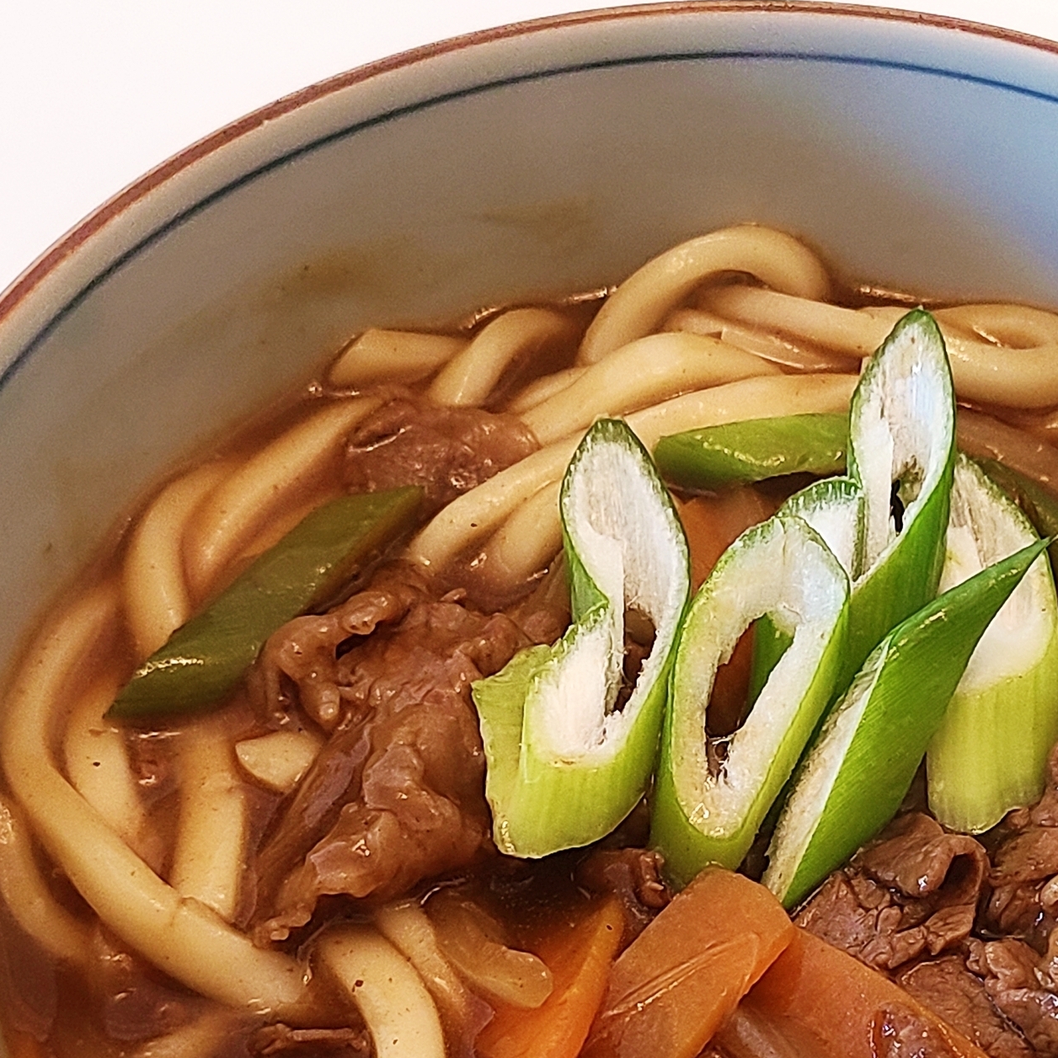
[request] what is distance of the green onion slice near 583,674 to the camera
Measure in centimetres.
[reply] roughly 24.7 cm
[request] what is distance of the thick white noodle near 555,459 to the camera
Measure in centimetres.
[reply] roughly 28.4 cm
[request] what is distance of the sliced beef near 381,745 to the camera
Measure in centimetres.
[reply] roughly 24.8 cm
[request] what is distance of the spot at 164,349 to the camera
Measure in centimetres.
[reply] roughly 27.6 cm
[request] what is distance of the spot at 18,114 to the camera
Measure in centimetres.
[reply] roughly 34.6 cm
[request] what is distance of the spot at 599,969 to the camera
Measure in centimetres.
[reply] roughly 23.4 cm
